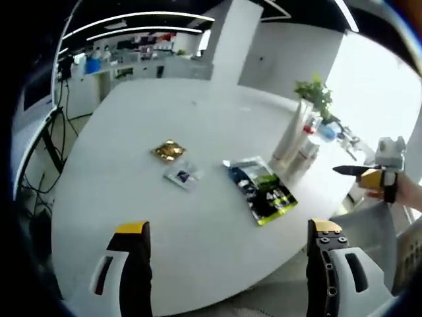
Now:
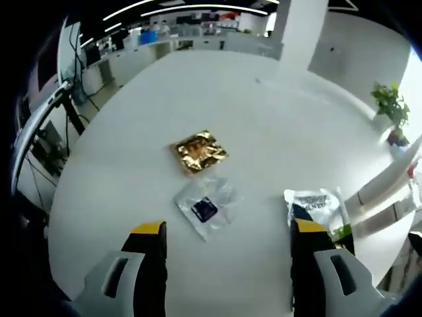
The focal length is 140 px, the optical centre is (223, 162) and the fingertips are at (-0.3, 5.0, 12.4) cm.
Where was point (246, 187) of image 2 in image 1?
[202, 163]
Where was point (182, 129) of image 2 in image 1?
[151, 139]
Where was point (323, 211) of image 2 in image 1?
[253, 168]
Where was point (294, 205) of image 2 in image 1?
[234, 167]
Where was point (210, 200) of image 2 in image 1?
[184, 171]
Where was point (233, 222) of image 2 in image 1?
[200, 180]
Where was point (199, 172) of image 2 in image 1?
[173, 160]
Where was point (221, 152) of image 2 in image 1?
[182, 149]
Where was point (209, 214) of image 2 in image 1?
[185, 177]
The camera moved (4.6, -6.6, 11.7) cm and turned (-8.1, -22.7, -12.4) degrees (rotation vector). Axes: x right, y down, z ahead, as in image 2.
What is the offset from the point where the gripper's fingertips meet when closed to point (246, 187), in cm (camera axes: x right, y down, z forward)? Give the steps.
Match in image 1: (202, 163)
Lens distortion: small
Without the rotation = (202, 163) rotated by (8.1, 22.7, 12.4) degrees = (261, 144)
Parallax in y = 144 − 187 = -43 px
Pixels from centre = 144 − 162 = -18 px
Depth = (focal length × move down − pixels from centre × move ahead) / parallax = (140 × (-6.6) − (-18) × 11.7) / (-43) = (-924 − (-210.6)) / (-43) = -713.4 / (-43) = 16.6 cm
Right of the camera = (x − centre x) × depth / focal length = (246 − 223) × 16.6 / 140 = 2.7 cm
Down from the camera = (y − centre y) × depth / focal length = (187 − 162) × 16.6 / 140 = 3.0 cm
From the fingertips = (right, down, depth) − fingertips = (2.7, 3.0, 16.6) − (-0.3, 5.0, 12.4) = (3.0, -2.0, 4.2) cm
If I closed now, would that point be between the fingertips? no
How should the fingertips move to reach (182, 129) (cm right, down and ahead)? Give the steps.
Match in image 1: (151, 139)
Lens distortion: too large to triangulate
Estimated depth ≈ 21.0 cm
Right of the camera ≈ -6.5 cm
Down from the camera ≈ -5.2 cm
From the fingertips = (right, down, depth) − fingertips = (-6.5, -5.2, 21.0) − (-0.3, 5.0, 12.4) = (-6.2, -10.2, 8.6) cm
If I closed now, would that point be between the fingertips? no
